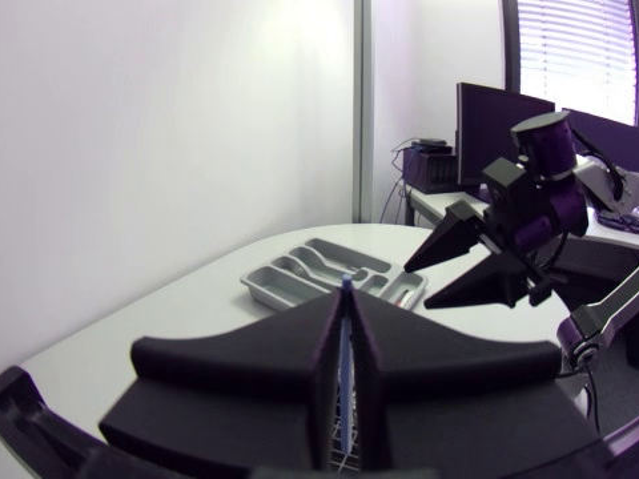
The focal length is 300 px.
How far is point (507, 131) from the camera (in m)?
1.23
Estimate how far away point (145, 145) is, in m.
0.62
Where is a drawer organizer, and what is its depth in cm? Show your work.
Position in the image: (282, 286)
Endpoints: (242, 275), (405, 272)
Size in pixels = √((405 - 242)² + (275 - 272)²) = 163 px
Real size ≈ 38.9 cm
Depth = focal length · real size / size in pixels = 300 · 38.9 / 163 = 71.6 cm
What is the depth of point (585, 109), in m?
1.68
